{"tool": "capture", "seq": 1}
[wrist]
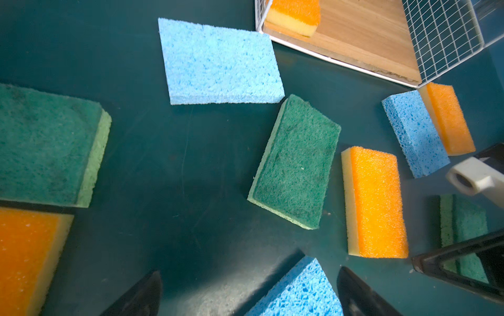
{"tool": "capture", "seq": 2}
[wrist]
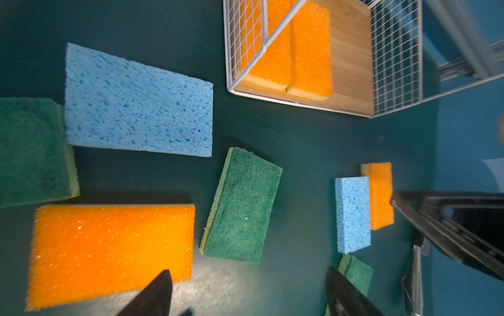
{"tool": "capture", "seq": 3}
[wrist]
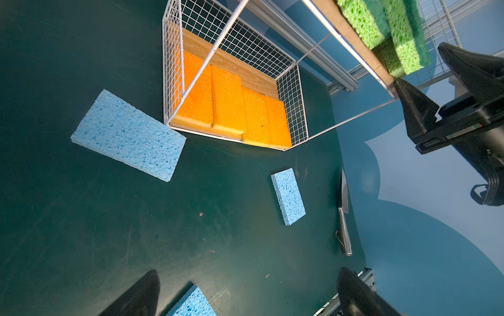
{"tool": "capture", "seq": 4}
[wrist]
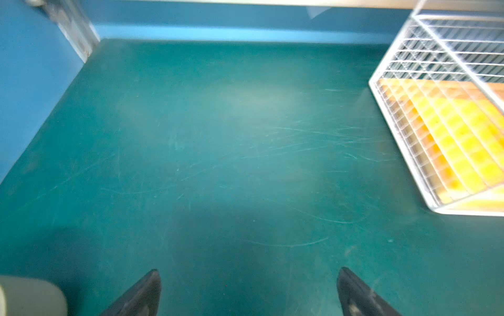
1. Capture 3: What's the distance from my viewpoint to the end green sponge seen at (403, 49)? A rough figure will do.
around 19 cm
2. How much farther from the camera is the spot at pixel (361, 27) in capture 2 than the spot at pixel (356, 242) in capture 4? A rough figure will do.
17 cm
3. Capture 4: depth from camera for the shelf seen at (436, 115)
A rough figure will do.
around 18 cm
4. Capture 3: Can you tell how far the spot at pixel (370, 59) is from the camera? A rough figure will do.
around 19 cm
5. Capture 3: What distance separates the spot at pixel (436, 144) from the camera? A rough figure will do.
around 23 cm
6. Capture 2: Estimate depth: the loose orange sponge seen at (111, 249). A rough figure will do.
around 15 cm
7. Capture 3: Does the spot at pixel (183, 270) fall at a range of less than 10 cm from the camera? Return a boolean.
false
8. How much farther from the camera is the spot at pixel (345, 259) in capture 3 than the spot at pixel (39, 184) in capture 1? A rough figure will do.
46 cm
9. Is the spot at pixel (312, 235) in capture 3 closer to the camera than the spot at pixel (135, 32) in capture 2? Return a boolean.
false
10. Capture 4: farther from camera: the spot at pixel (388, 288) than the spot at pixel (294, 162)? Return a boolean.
false
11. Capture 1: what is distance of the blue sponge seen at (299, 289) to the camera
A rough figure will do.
around 15 cm
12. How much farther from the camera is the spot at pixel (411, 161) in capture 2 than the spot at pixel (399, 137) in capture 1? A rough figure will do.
17 cm
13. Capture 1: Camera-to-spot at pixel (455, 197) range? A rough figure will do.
around 25 cm
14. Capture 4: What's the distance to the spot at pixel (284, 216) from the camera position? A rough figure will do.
around 17 cm
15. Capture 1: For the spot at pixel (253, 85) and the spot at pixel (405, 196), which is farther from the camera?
the spot at pixel (405, 196)
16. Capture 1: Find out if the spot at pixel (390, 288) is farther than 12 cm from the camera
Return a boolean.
true
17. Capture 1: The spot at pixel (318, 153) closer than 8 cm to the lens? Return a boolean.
false
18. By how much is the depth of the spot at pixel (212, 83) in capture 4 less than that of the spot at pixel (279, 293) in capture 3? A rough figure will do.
11 cm
